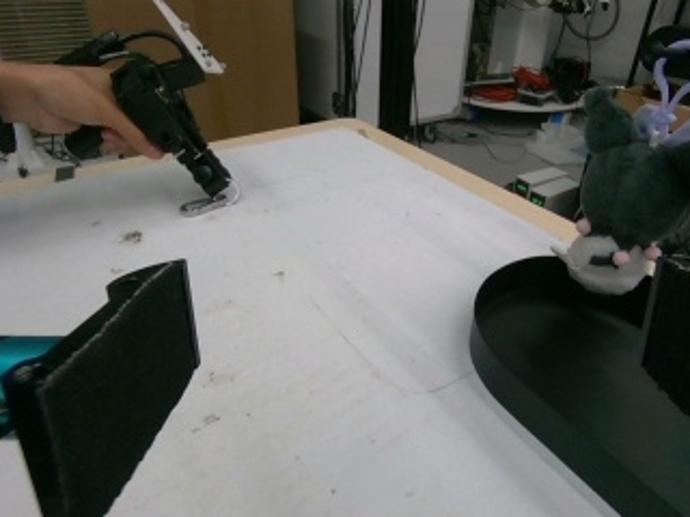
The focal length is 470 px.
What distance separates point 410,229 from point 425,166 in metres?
0.207

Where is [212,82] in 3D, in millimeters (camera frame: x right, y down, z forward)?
(-525, -700, 1883)

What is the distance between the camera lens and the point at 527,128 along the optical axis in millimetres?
2763

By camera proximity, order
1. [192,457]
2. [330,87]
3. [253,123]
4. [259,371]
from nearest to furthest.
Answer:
1. [192,457]
2. [259,371]
3. [253,123]
4. [330,87]

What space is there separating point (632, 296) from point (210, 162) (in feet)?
1.290

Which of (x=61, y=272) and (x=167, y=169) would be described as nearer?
(x=61, y=272)

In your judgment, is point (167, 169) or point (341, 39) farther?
point (341, 39)

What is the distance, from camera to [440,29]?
93.45 inches

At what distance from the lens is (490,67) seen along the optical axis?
118.13 inches

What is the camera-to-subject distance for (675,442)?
0.249 metres

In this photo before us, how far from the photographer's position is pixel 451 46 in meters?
2.460

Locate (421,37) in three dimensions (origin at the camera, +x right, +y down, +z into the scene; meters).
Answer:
(0.387, -1.115, 2.338)

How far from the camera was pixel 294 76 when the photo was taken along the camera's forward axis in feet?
6.699

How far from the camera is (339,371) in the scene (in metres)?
0.300

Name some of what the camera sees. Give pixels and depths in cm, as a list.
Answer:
- toy (635, 182): 26.0 cm
- clip (199, 207): 48.4 cm

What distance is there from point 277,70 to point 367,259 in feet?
5.900

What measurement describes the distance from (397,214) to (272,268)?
0.486 feet

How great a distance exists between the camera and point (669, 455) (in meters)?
0.243
